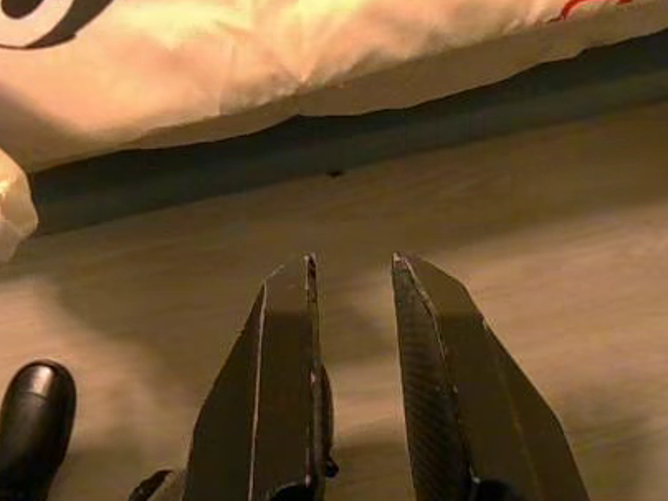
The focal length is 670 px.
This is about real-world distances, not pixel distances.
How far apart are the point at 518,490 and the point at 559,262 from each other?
2.377ft

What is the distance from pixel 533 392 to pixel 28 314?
71.2 centimetres

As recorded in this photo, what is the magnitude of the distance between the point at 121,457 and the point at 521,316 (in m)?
0.448

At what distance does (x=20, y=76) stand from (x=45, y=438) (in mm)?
521

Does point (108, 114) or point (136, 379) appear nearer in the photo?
point (108, 114)

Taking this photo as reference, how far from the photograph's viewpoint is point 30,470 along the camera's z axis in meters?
0.689

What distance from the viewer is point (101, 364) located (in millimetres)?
704

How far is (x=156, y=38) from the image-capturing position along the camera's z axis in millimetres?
280

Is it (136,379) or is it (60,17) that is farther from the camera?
(136,379)

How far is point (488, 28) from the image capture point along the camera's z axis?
28.6 centimetres

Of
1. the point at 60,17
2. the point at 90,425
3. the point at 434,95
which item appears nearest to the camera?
the point at 60,17

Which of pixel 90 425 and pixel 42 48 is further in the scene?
pixel 90 425

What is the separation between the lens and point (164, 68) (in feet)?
0.935

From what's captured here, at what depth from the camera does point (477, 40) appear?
0.291 m

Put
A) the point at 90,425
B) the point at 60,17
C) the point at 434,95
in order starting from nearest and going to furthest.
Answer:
the point at 60,17 → the point at 434,95 → the point at 90,425

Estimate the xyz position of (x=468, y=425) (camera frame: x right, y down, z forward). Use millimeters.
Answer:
(15, 19, 74)

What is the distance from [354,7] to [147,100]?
0.099 metres

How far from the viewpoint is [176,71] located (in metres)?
0.286

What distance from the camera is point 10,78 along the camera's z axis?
28.1cm

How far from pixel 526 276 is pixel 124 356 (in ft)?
1.442

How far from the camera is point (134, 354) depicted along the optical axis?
705 millimetres

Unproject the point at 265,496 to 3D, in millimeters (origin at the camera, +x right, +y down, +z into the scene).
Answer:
(-7, 24, 67)

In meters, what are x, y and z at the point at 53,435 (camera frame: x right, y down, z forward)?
(-0.290, 0.192, 0.703)
